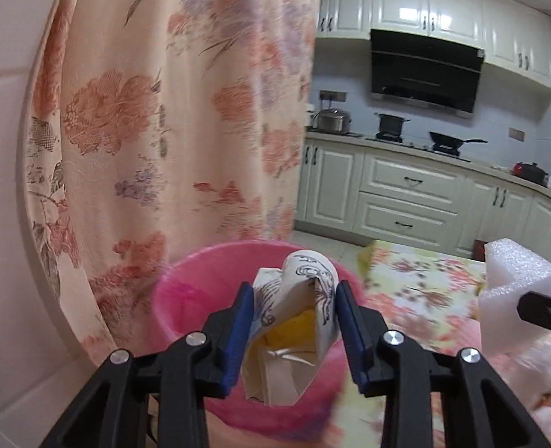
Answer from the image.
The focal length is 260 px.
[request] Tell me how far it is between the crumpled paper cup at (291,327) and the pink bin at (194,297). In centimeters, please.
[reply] 24.0
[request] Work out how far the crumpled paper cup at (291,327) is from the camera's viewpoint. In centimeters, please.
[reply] 10.5
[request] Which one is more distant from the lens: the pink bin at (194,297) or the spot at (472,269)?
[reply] spot at (472,269)
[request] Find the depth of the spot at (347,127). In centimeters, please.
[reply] 203.6
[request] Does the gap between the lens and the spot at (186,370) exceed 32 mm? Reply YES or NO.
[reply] YES
